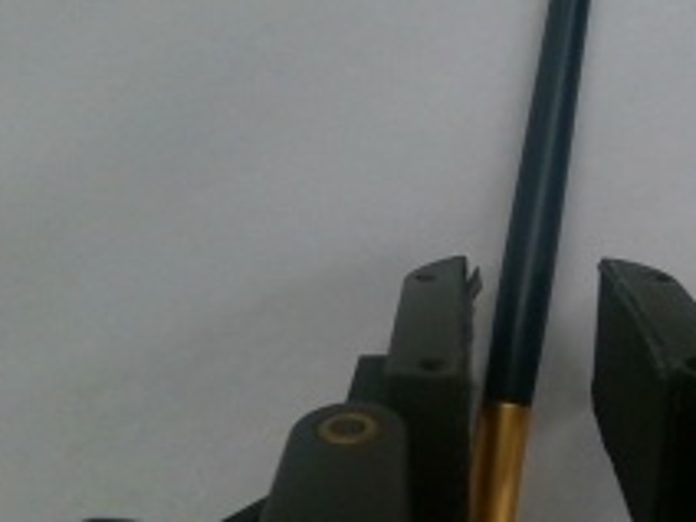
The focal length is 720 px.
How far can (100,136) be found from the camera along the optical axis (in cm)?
12.3

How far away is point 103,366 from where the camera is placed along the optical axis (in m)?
0.117

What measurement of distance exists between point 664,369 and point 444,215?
0.175 ft

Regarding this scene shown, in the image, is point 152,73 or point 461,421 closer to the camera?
point 461,421

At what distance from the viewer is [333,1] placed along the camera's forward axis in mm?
123

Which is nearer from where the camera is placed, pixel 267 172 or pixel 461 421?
pixel 461 421

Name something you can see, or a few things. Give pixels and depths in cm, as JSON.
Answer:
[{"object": "paintbrush", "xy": [540, 198], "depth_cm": 10.9}]

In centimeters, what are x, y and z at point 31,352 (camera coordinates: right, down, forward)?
(-4.8, 1.5, 11.8)

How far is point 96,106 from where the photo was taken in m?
0.124

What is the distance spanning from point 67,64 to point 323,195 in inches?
1.84

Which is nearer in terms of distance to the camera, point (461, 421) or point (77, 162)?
point (461, 421)

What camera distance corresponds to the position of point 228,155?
0.395ft

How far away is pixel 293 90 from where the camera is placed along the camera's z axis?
12.1 cm

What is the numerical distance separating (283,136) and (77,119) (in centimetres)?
3.3

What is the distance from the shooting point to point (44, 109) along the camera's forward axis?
12.5cm

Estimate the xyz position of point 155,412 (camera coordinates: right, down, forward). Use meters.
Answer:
(-0.029, 0.024, 0.114)

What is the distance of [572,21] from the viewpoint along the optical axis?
0.372 ft

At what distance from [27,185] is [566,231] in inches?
3.39
